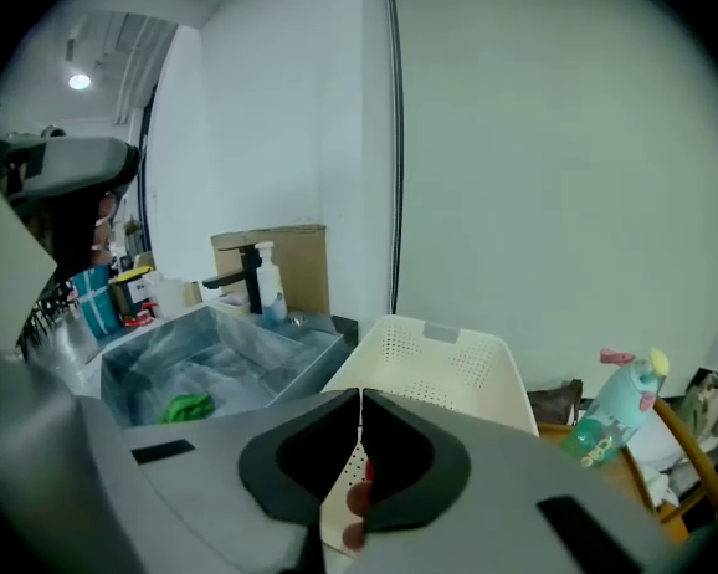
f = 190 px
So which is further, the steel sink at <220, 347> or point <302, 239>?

the steel sink at <220, 347>

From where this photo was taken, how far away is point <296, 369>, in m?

roughly 0.258 m

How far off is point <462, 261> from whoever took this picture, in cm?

roughly 49.0 cm

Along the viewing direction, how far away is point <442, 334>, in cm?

roughly 35.0 cm

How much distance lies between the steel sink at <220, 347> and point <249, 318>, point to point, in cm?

roughly 22.7 cm

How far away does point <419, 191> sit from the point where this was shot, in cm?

roughly 48.5 cm

